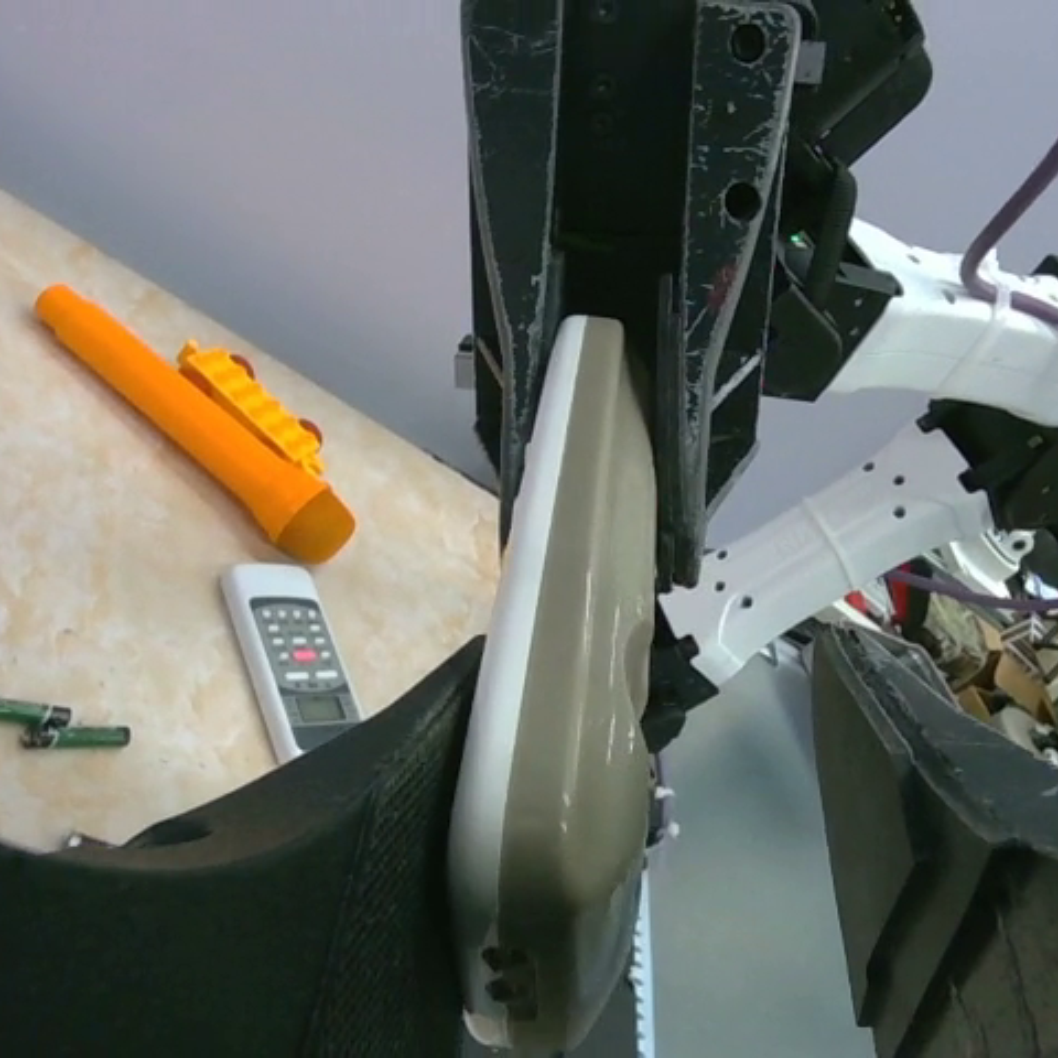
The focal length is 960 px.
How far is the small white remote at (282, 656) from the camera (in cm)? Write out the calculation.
Physical span ≈ 5.2 cm
Opposite edges: (247, 668), (334, 639)
Span in the image = sqrt((334 - 247)^2 + (668 - 639)^2) = 92 px
Distance from the camera = focal length * physical span / span in the image = 960 * 5.2 / 92 = 54.3 cm
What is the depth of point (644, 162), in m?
0.214
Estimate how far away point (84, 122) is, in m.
0.675
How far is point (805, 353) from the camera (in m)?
0.354
